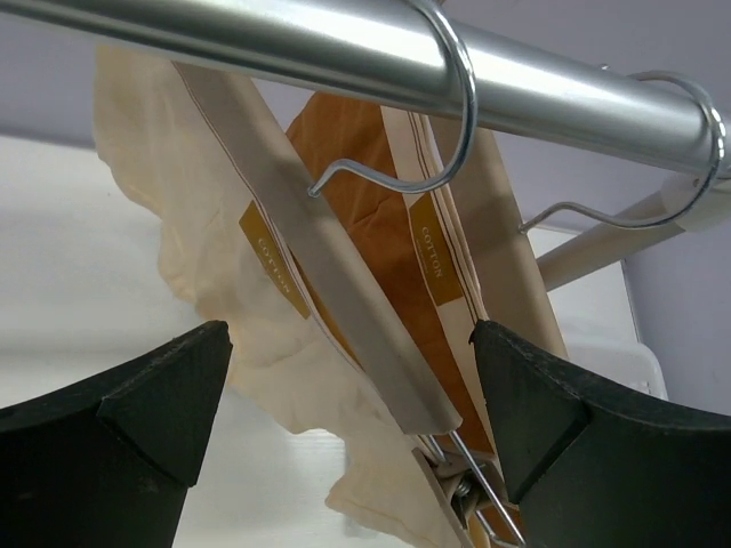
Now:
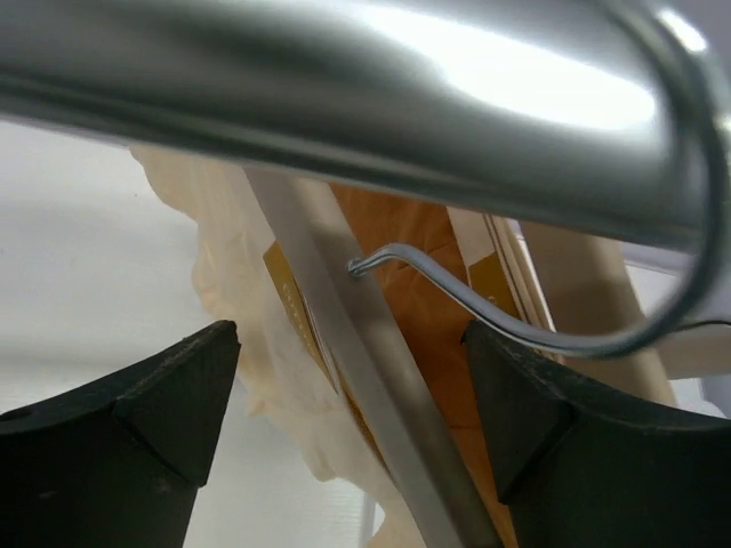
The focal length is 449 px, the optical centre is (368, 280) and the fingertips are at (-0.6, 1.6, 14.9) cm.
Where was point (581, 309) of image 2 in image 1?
[483, 227]
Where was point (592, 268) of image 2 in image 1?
[487, 188]
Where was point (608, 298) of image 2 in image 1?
[500, 214]
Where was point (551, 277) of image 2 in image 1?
[462, 200]
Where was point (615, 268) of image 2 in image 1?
[502, 186]
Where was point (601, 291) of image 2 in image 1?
[495, 207]
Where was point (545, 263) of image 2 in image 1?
[458, 189]
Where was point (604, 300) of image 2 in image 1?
[498, 216]
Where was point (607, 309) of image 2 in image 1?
[500, 226]
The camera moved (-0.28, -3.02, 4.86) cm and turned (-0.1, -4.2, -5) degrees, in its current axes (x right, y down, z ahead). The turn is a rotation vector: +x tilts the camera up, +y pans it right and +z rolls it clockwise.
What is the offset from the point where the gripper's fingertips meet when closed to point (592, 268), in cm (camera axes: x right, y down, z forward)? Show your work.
In image 1: (487, 188)
Lens distortion: small
Without the rotation = (487, 188) rotated by (0.1, 4.2, 5) degrees = (531, 197)
Shift in y = 197 - 268 = -71 px
Pixels from centre = 197 - 280 = -83 px
Depth = (focal length * move down - pixels from centre * move ahead) / shift = (449 * (-3.02) - (-83) * 4.86) / (-71) = (-1355.98 - (-403.38)) / (-71) = -952.6 / (-71) = 13.4 cm
Right of the camera = (x - centre x) * depth / focal length = (592 - 368) * 13.4 / 449 = 6.7 cm
Down from the camera = (y - centre y) * depth / focal length = (268 - 280) * 13.4 / 449 = -0.4 cm
From the fingertips = (right, down, depth) - fingertips = (6.7, -0.4, 13.4) - (-0.6, 1.6, 14.9) = (7.3, -2.0, -1.5) cm
Between the fingers? no
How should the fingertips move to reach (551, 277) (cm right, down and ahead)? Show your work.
In image 1: (462, 200)
Lens distortion: small
Without the rotation = (462, 200) rotated by (0.1, 4.2, 5) degrees = (504, 208)
Shift in y = 208 - 277 = -69 px
Pixels from centre = 208 - 280 = -72 px
Depth = (focal length * move down - pixels from centre * move ahead) / shift = (449 * (-3.02) - (-72) * 4.86) / (-69) = (-1355.98 - (-349.92)) / (-69) = -1006.06 / (-69) = 14.6 cm
Right of the camera = (x - centre x) * depth / focal length = (551 - 368) * 14.6 / 449 = 6.0 cm
Down from the camera = (y - centre y) * depth / focal length = (277 - 280) * 14.6 / 449 = -0.1 cm
From the fingertips = (right, down, depth) - fingertips = (6.0, -0.1, 14.6) - (-0.6, 1.6, 14.9) = (6.6, -1.7, -0.3) cm
Between the fingers? no
